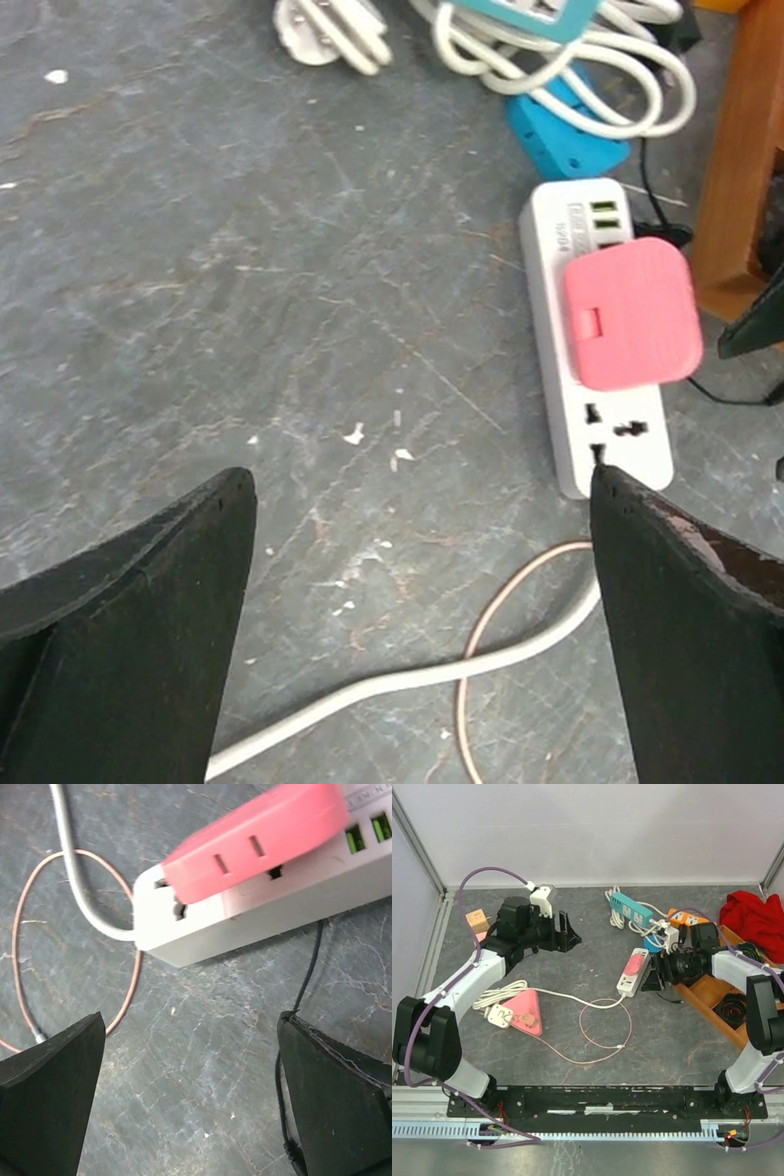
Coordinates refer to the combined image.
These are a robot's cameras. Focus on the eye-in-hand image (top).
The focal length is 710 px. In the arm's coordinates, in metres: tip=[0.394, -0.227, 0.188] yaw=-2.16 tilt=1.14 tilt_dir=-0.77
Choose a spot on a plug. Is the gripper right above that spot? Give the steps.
Plug: at (633, 311)
Going straight down, the gripper lands at: (283, 522)
Gap right in the picture ~ 0.141 m
Gap up in the picture ~ 0.091 m
Picture right, in the arm's axes = (cos(yaw), sin(yaw)) = (cos(-2.16), sin(-2.16)) = (-0.556, -0.831)
Picture up, in the arm's axes = (-sin(yaw), cos(yaw)) = (0.831, -0.556)
Move = gap right * picture right + gap up * picture up = 0.141 * (-0.556, -0.831) + 0.091 * (0.831, -0.556) = (-0.003, -0.168) m
Goal = tip + move = (0.394, -0.227) + (-0.003, -0.168) = (0.391, -0.395) m
Distance to move = sqrt((-0.003)**2 + (-0.168)**2) = 0.168 m
Lined up (within 0.02 m)? 0.168 >= 0.02, so no
